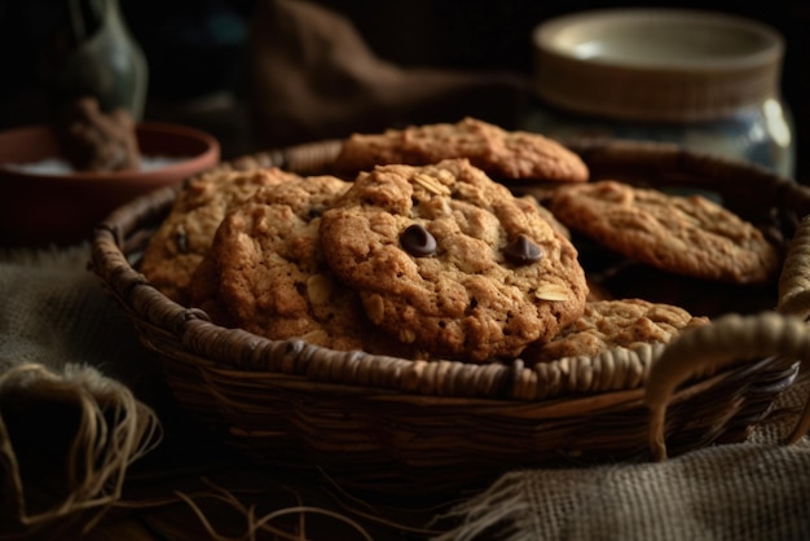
**Question:** For the cookie at (452, 260) and the cream colored jar at (664, 82), whose distance to the camera is larger?
**Answer:** The cream colored jar.

**Question:** For the log: distance between the cream colored jar at (664, 82) and the cookie at (452, 260) (centimetres)?
**Answer:** 28.5 cm.

